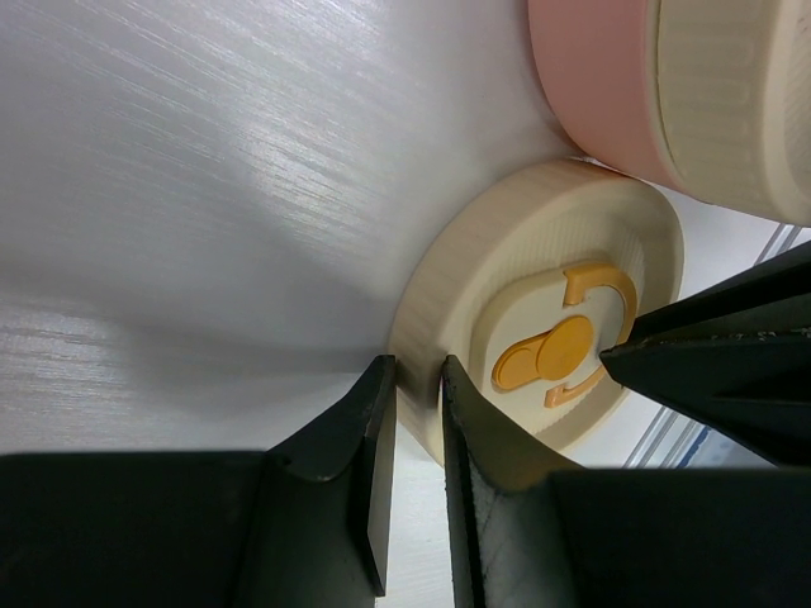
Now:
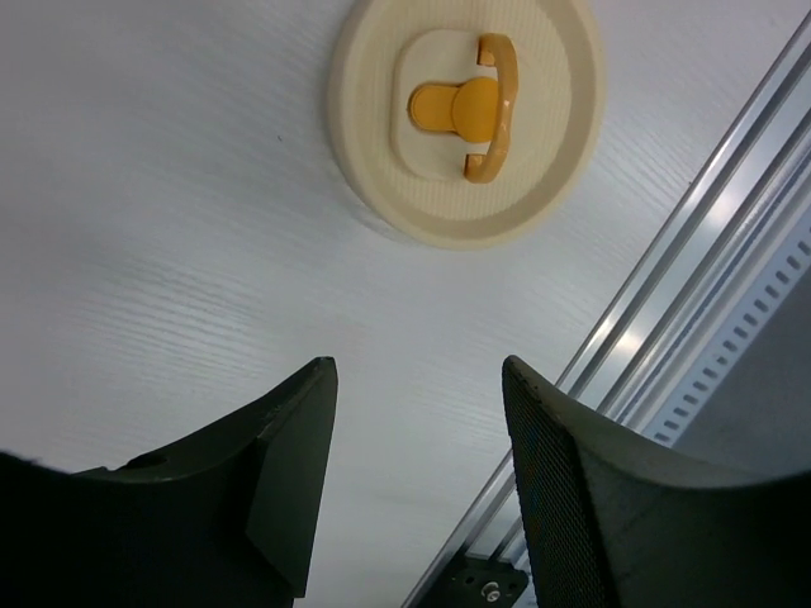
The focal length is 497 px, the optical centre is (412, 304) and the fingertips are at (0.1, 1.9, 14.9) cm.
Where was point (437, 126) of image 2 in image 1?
[521, 380]
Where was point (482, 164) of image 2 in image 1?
[563, 390]
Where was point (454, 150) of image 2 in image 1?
[537, 391]
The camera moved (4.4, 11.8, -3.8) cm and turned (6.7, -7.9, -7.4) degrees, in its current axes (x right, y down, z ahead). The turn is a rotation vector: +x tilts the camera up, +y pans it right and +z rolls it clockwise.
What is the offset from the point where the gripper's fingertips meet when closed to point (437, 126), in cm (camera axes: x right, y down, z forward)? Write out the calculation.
In image 1: (521, 380)
Lens distortion: small
Without the rotation = (521, 380) rotated by (-6.7, 7.9, 7.4) degrees = (584, 464)
Disparity in y = 464 − 126 = 338 px
Pixels from centre = 464 − 304 = 160 px
Depth = (focal length × move down − pixels from centre × move ahead) ÷ disparity = (497 × 11.8 − 160 × (-3.8)) ÷ 338 = (5864.6 − (-608)) ÷ 338 = 6472.6 ÷ 338 = 19.1 cm
Right of the camera = (x − centre x) × depth ÷ focal length = (437 − 412) × 19.1 ÷ 497 = 1.0 cm
Down from the camera = (y − centre y) × depth ÷ focal length = (126 − 304) × 19.1 ÷ 497 = -6.8 cm
From the fingertips = (right, down, depth) − fingertips = (1.0, -6.8, 19.1) − (0.1, 1.9, 14.9) = (0.9, -8.7, 4.2) cm
Would closing now pinch that exact spot? no
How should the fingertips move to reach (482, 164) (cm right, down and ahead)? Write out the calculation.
In image 1: (563, 390)
Lens distortion: small
Without the rotation = (563, 390) rotated by (-6.7, 7.9, 7.4) degrees = (630, 483)
Disparity in y = 483 − 164 = 319 px
Pixels from centre = 483 − 304 = 179 px
Depth = (focal length × move down − pixels from centre × move ahead) ÷ disparity = (497 × 11.8 − 179 × (-3.8)) ÷ 319 = (5864.6 − (-680.2)) ÷ 319 = 6544.8 ÷ 319 = 20.5 cm
Right of the camera = (x − centre x) × depth ÷ focal length = (482 − 412) × 20.5 ÷ 497 = 2.9 cm
Down from the camera = (y − centre y) × depth ÷ focal length = (164 − 304) × 20.5 ÷ 497 = -5.8 cm
From the fingertips = (right, down, depth) − fingertips = (2.9, -5.8, 20.5) − (0.1, 1.9, 14.9) = (2.8, -7.7, 5.6) cm
Would closing now pinch that exact spot? no
